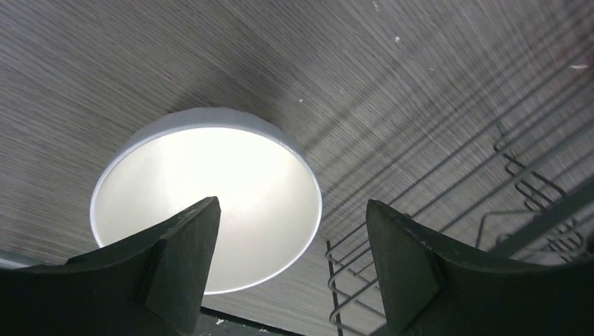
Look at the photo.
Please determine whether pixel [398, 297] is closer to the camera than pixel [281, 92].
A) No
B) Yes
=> B) Yes
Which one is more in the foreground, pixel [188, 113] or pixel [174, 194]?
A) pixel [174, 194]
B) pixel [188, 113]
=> B) pixel [188, 113]
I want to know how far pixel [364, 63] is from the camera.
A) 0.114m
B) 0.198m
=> B) 0.198m
